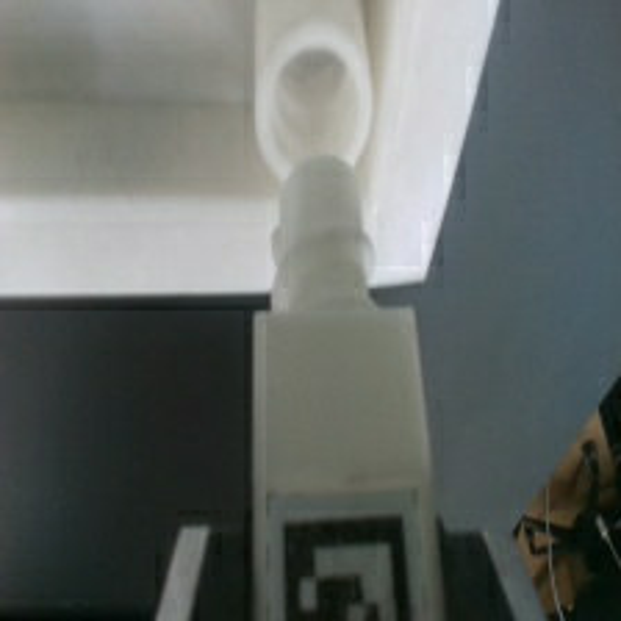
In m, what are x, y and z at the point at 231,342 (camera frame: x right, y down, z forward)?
(-0.042, 0.010, 0.218)

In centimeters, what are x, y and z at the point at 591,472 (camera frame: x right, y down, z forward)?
(100.9, 34.3, 159.9)

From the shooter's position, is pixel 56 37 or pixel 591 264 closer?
pixel 56 37

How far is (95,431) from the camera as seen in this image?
0.806 feet

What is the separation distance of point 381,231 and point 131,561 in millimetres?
285

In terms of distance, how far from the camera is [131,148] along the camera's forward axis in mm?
142

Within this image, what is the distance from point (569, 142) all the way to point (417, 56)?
92 millimetres

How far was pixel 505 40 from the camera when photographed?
0.487 feet

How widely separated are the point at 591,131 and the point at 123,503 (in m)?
0.287

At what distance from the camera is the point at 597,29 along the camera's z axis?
14.9 centimetres

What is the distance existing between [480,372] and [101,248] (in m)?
0.197

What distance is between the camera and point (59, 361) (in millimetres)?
214

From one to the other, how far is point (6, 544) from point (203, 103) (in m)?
0.277

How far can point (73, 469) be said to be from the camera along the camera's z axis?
265 mm

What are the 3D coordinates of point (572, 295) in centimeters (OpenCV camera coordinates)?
(12.8, -0.3, 21.9)

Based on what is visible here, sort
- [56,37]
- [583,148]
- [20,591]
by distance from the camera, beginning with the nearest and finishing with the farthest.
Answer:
[56,37] → [583,148] → [20,591]

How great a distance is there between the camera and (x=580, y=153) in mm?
175

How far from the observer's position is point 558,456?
308 mm

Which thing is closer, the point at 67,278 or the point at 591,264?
the point at 67,278

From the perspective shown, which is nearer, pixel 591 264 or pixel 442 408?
pixel 591 264

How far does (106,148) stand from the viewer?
0.142 meters

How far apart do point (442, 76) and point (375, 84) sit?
0.060ft

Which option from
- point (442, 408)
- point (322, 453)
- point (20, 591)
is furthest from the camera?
point (20, 591)
